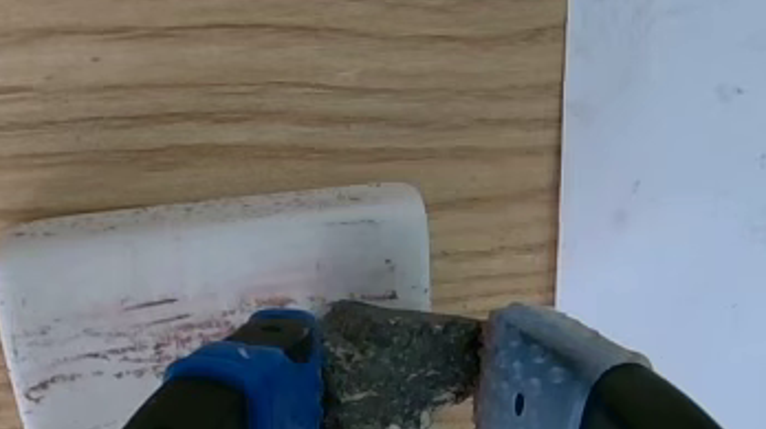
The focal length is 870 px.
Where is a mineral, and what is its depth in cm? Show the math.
Pixel: (381, 368)
Opposite edges: (324, 379), (478, 379)
Apparent span = 478 - 324 = 154 px
Real span ≈ 2.3 cm
Depth = focal length · real span / apparent span = 870 · 2.3 / 154 = 13.0 cm
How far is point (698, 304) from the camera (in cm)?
14.4
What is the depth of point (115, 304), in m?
0.114
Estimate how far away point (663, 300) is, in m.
0.143
